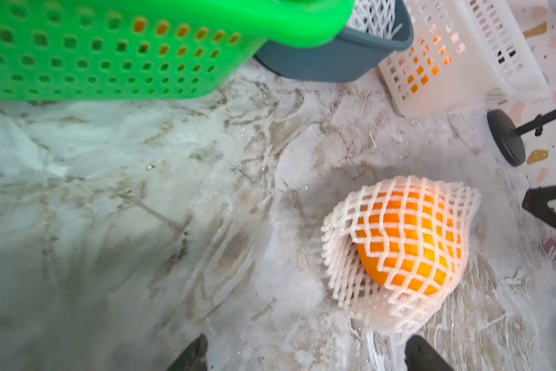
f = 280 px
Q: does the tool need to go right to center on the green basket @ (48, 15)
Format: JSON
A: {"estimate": false}
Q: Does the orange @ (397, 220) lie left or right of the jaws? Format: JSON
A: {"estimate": "right"}
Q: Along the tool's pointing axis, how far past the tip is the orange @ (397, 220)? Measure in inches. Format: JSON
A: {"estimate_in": 3.3}
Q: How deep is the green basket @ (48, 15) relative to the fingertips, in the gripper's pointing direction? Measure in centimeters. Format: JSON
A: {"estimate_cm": 2.6}
